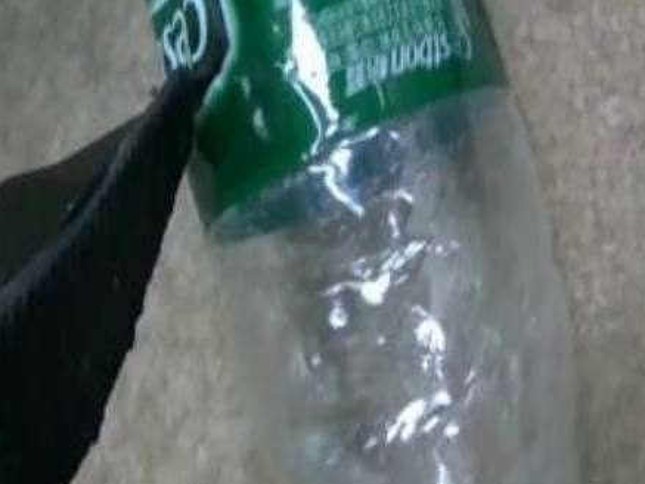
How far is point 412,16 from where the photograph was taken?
4.66 inches

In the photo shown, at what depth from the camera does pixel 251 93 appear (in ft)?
0.390

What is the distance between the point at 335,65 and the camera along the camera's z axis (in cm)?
11.4

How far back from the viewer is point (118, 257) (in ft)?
0.337

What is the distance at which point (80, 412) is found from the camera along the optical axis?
9.6 cm

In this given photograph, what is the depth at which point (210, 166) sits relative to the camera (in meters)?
0.126

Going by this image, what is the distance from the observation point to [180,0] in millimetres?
128

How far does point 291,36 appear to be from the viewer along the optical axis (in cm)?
11.7

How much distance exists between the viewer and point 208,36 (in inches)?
4.88

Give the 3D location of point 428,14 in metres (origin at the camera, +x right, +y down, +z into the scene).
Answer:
(0.018, -0.029, 0.120)

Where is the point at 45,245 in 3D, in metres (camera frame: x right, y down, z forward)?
(-0.031, 0.000, 0.090)

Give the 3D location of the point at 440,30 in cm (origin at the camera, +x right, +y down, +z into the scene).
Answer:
(2.0, -2.7, 12.0)
